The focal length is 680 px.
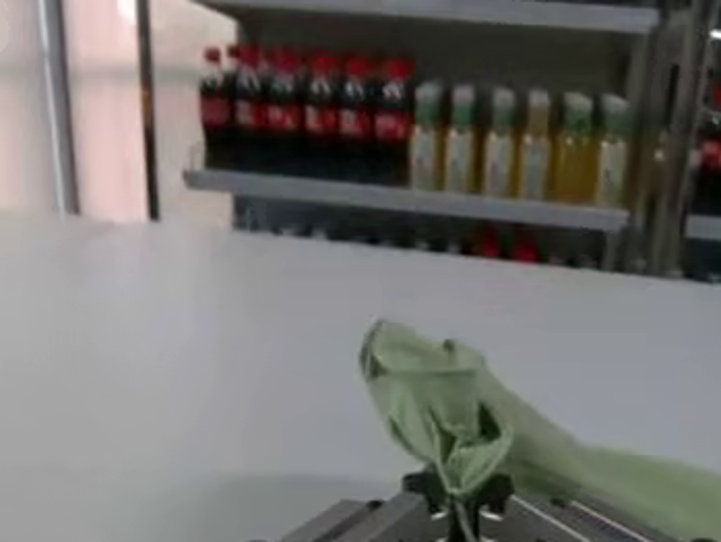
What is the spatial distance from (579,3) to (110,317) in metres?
1.07

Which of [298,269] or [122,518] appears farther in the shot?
[298,269]

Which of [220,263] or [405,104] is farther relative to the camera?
[405,104]

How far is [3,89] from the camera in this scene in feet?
7.11

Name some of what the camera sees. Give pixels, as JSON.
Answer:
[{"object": "cloth", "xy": [447, 412]}]

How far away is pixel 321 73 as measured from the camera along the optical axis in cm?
135.0

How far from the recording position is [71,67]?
209.9cm

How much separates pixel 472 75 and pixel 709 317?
45.43 inches

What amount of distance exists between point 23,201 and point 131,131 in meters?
0.46

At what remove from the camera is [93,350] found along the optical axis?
427 mm

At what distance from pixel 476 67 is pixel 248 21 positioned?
0.54m

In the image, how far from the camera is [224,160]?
142.4cm

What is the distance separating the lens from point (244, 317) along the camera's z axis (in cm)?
48.7

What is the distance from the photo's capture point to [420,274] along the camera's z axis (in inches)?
23.64

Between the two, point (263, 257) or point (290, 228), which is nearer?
point (263, 257)

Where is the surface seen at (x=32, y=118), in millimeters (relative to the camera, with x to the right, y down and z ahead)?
(-988, -454, 2175)

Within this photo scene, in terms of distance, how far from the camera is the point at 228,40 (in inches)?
70.79

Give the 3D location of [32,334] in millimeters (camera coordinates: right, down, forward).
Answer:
(-208, 41, 448)
